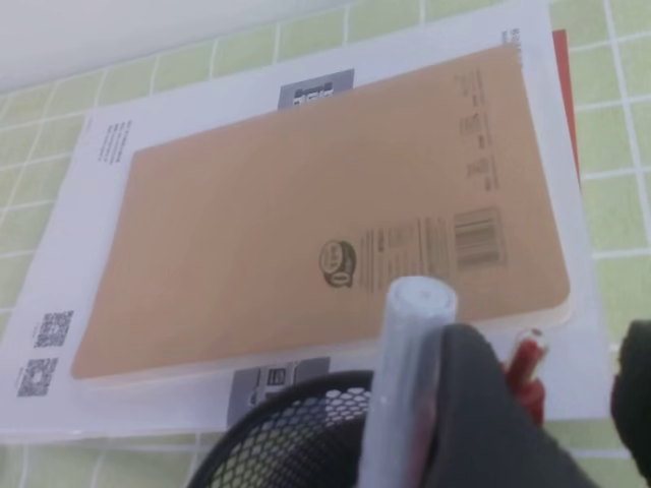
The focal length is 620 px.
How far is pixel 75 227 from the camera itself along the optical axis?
0.36 meters

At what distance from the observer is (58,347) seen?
313 millimetres

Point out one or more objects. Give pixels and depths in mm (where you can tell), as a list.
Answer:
- whitish pen [407, 376]
- tan notebook [304, 223]: 281 mm
- red pen [523, 362]

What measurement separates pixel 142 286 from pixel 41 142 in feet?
0.71

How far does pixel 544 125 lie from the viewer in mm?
281

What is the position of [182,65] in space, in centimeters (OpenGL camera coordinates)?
(-9.3, 13.9, -43.9)

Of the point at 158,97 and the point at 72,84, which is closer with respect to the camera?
the point at 158,97

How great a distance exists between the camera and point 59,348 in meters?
0.31

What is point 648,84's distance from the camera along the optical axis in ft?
0.98

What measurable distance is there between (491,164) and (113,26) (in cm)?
31.8

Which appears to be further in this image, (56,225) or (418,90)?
(56,225)

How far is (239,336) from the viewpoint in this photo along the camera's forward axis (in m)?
0.26

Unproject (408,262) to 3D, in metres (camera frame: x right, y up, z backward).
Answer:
(0.038, 0.000, -0.250)

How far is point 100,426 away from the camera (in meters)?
0.28

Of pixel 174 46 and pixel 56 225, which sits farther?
pixel 174 46

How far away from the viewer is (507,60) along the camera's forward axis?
301mm

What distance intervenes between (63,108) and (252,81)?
0.597ft

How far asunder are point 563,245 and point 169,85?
0.969 ft
